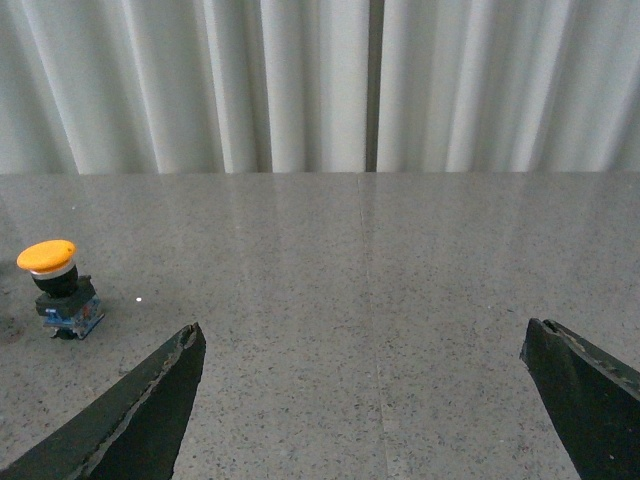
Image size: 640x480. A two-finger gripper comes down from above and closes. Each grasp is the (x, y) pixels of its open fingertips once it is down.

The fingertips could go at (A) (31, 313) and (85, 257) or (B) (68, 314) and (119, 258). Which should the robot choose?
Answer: A

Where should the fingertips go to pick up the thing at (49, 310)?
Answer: [[14, 297], [98, 269]]

